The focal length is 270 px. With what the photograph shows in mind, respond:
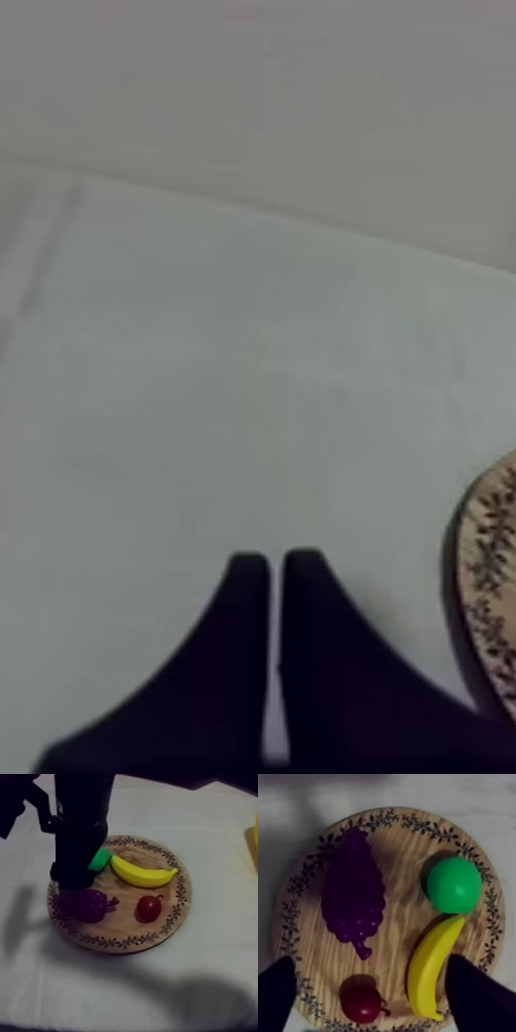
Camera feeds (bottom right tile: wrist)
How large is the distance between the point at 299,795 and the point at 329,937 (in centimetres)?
16.2

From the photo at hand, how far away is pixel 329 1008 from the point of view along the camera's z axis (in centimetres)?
30.1

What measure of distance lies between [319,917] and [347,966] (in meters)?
0.067

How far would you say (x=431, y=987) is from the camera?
303 millimetres

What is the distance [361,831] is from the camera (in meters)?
0.280

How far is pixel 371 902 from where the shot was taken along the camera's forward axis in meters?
0.257

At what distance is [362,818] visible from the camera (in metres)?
0.280

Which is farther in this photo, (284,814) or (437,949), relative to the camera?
(437,949)

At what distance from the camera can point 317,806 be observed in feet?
0.892

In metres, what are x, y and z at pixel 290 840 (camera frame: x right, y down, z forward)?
(-0.105, -0.067, 0.270)

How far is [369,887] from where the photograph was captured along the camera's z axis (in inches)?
10.02

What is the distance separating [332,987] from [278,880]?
0.451ft

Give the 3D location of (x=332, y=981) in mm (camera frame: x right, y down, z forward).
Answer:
(-63, 92, 300)

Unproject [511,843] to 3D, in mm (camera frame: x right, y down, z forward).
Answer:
(179, -85, 346)

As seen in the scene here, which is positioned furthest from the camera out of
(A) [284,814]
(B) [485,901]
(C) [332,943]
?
(B) [485,901]

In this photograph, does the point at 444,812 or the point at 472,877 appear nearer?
the point at 472,877

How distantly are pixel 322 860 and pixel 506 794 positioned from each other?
269mm

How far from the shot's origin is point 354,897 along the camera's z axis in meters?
0.252

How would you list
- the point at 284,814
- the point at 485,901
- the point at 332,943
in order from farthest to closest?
the point at 485,901, the point at 332,943, the point at 284,814

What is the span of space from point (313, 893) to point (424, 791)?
17.8 cm

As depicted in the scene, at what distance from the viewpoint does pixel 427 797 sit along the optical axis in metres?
0.303

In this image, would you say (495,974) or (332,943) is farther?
(495,974)
